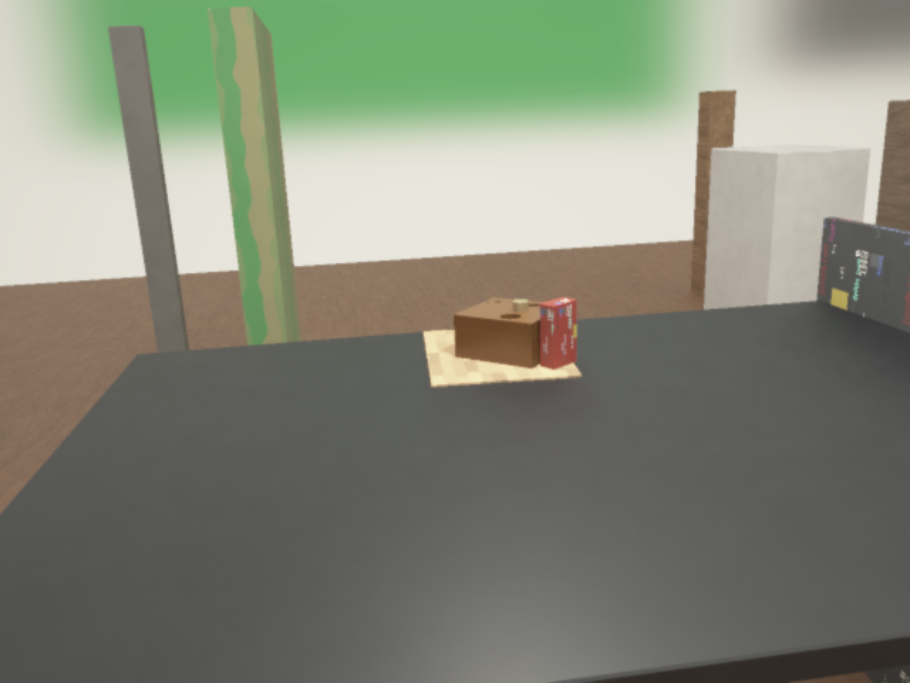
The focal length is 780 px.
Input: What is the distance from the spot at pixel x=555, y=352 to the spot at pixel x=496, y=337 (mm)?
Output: 88
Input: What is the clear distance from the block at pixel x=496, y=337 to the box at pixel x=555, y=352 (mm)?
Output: 6
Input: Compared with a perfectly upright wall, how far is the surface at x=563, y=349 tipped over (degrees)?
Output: 0
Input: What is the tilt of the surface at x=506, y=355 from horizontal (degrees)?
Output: 90
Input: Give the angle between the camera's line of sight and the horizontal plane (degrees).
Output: 16
